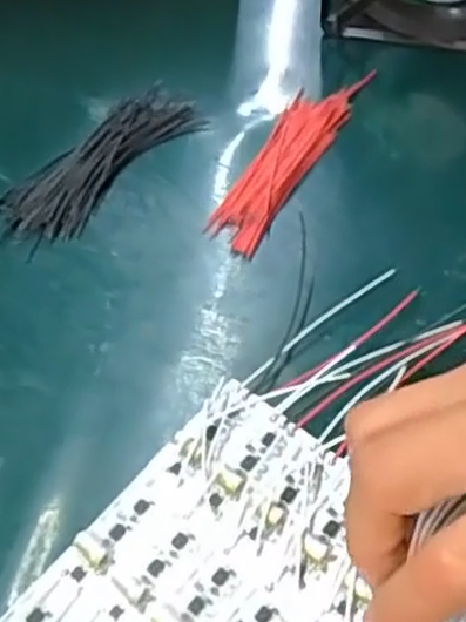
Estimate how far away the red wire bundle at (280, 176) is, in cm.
39.2
